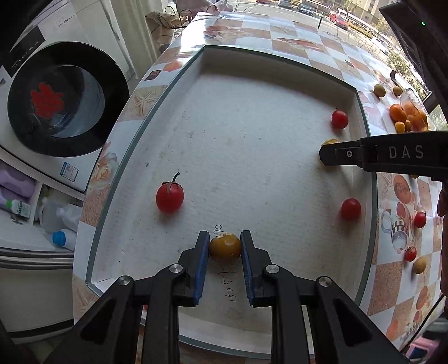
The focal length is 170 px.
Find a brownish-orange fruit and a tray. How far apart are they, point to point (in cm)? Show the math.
Brownish-orange fruit: pixel (225, 247), depth ≈ 10.9 cm
Tray: pixel (280, 60), depth ≈ 16.2 cm
Offset in the image plane ≈ 21.1 cm
Depth offset = 16.2 − 10.9 = 5.3 cm
Total distance = √(offset in the image plane² + depth offset²) = √(21.1² + 5.3²) = 21.8 cm
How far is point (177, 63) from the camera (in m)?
0.21
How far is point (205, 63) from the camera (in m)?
0.18
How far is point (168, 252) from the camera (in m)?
0.13
